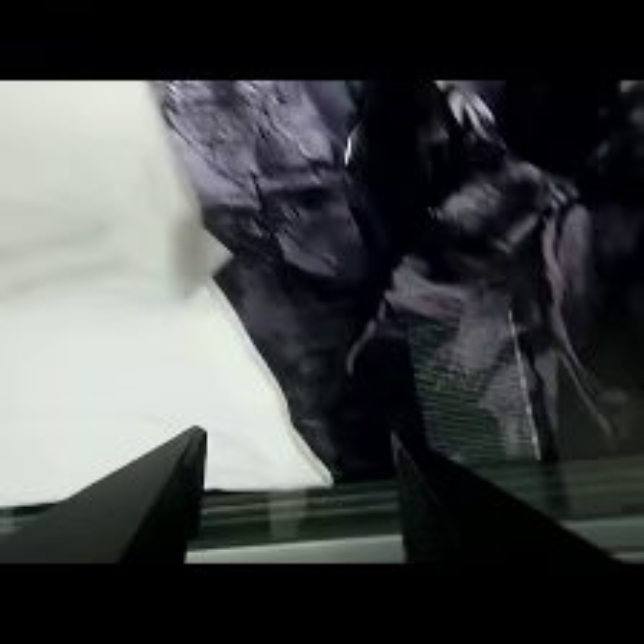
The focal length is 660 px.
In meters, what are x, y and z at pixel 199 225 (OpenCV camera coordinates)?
(-0.028, -0.046, 0.229)

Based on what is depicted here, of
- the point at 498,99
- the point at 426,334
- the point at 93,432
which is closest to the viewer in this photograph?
the point at 498,99

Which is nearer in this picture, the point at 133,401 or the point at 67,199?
the point at 67,199

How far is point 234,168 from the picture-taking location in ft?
0.695

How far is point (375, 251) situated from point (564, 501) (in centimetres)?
17.1

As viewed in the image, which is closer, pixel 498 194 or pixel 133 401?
pixel 498 194

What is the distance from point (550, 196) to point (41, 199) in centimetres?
16.8

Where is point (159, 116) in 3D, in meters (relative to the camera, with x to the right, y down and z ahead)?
(-0.037, -0.074, 0.203)

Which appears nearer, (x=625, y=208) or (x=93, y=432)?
(x=625, y=208)

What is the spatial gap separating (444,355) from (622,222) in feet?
0.255

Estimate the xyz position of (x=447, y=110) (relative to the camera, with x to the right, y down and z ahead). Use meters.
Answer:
(0.048, -0.072, 0.191)

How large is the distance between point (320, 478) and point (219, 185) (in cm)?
16.3

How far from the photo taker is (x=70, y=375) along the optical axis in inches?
11.40

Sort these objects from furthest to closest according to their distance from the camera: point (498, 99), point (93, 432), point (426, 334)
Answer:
point (93, 432)
point (426, 334)
point (498, 99)

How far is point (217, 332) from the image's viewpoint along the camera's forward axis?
26.3 cm

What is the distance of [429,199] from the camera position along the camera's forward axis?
0.212m

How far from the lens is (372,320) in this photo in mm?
250

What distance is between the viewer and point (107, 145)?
211mm

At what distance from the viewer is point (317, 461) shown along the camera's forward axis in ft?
1.035

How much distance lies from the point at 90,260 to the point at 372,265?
0.340ft

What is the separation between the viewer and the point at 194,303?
0.254 metres

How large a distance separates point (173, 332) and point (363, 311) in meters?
0.077

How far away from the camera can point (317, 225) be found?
223mm
